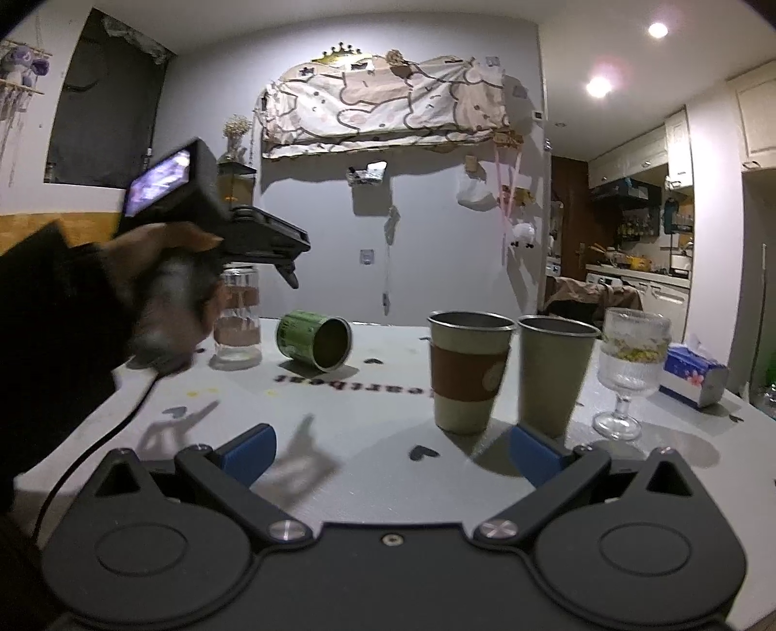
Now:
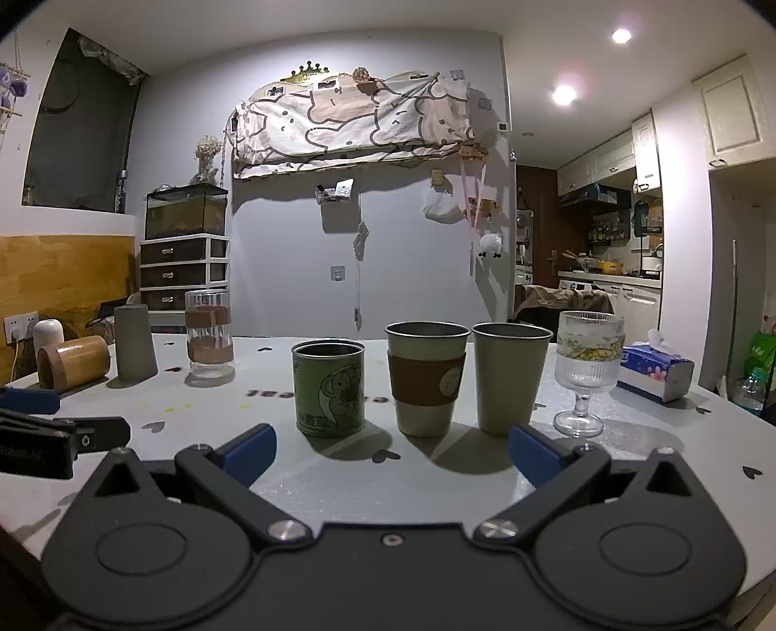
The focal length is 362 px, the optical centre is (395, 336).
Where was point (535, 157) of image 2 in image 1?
[567, 148]
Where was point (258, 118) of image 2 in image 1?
[288, 98]
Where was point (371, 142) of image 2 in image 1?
[404, 125]
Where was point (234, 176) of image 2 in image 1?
[263, 156]
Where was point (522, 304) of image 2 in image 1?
[552, 296]
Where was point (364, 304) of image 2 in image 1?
[393, 289]
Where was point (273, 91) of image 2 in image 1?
[304, 71]
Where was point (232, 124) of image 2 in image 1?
[261, 104]
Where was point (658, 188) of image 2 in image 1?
[690, 186]
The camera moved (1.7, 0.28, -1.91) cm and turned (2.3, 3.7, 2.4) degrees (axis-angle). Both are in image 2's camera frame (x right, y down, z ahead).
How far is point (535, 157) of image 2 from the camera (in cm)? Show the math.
Same point in image 1: (567, 148)
Lens distortion: too large to triangulate
Depth by eye ≈ 280.0 cm
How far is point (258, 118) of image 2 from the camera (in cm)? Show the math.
Same point in image 1: (288, 98)
Lens distortion: too large to triangulate
Depth by eye ≈ 120.3 cm
